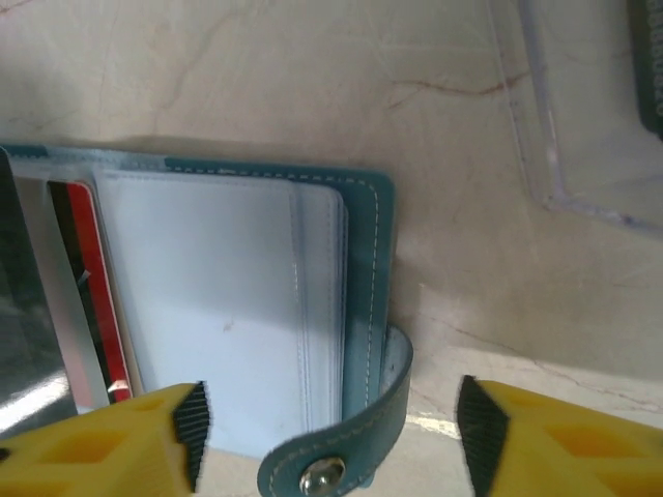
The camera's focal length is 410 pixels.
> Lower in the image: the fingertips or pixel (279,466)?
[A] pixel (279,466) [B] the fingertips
[A]
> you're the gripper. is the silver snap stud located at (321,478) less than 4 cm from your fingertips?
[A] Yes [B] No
[A]
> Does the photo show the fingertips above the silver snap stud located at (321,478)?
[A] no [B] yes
[B]
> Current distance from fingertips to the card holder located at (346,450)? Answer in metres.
0.013 m.
